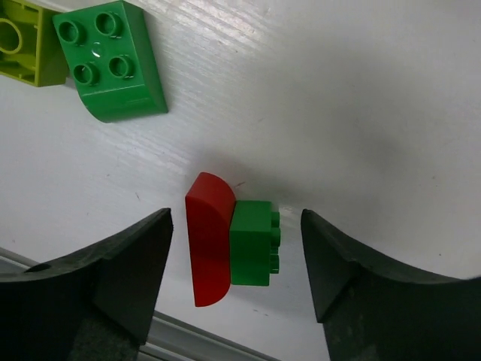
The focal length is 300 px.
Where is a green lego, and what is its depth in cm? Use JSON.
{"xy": [104, 37], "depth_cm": 11.8}
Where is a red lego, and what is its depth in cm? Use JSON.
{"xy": [209, 198], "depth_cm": 13.3}
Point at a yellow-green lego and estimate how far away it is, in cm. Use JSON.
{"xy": [32, 58], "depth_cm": 12.5}
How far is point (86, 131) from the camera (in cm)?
15.4
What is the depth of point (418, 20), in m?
0.125
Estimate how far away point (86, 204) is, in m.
0.170
